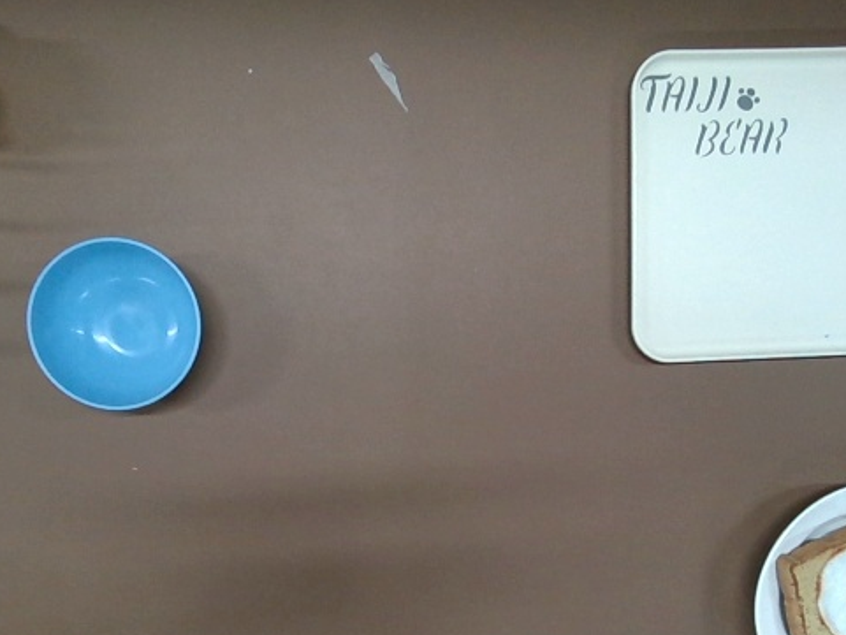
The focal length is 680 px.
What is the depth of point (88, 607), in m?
0.609
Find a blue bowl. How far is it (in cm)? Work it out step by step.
Location: (115, 321)
Endpoints: (27, 323), (199, 323)
Size in the image = 199 - 27 = 172 px
True size ≈ 13.3 cm
Depth = focal length × true size / size in the image = 680 × 13.3 / 172 = 52.6 cm
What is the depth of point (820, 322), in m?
0.612
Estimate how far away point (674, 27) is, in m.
0.582
